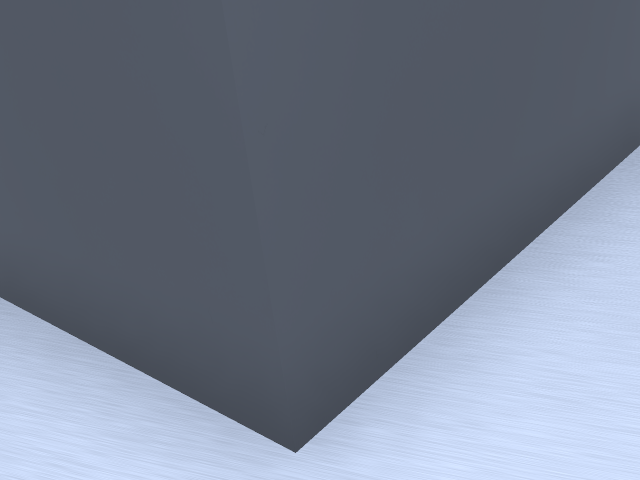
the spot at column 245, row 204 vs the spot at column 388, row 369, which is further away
The spot at column 388, row 369

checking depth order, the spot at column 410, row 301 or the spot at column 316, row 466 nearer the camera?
The spot at column 316, row 466

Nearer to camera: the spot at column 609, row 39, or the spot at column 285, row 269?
The spot at column 285, row 269

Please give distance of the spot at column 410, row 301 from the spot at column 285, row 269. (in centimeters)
6.4 cm

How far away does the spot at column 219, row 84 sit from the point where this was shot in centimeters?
17.6 cm

